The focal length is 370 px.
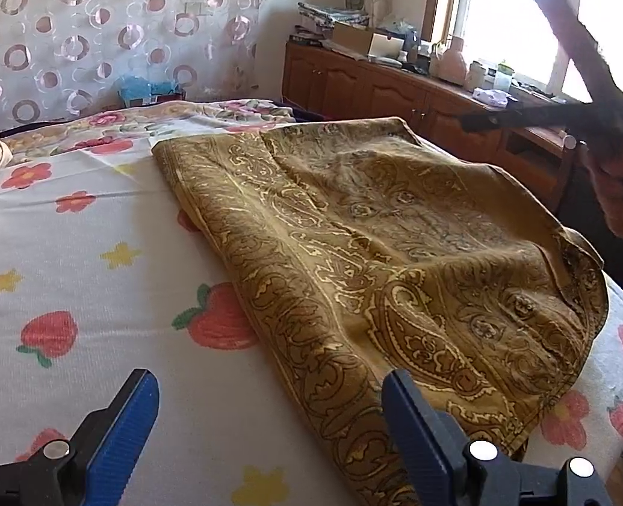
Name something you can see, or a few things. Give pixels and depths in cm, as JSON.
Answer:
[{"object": "spread brown cloth", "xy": [387, 263], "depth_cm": 20.7}, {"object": "bed", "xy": [86, 299], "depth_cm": 17.0}]

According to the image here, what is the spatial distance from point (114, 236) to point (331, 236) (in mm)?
139

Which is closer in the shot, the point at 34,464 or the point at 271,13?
the point at 34,464

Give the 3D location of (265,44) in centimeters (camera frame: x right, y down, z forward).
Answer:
(-23.8, -125.4, 197.0)

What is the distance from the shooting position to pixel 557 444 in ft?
0.49

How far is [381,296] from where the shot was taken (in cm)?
17.3

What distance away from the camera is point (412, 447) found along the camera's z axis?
82 mm

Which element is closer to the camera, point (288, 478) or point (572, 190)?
point (288, 478)

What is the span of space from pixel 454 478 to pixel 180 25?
7.046 feet

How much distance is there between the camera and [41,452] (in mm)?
58

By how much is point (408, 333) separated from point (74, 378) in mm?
150

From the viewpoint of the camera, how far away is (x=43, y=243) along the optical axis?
199 mm

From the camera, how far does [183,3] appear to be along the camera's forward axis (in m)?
1.57

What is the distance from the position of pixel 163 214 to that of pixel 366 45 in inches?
67.36

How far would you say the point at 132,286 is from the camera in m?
0.18

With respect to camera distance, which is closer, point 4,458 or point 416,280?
point 4,458

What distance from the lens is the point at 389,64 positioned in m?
1.59

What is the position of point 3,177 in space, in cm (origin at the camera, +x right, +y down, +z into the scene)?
(-29.2, -8.2, 26.3)
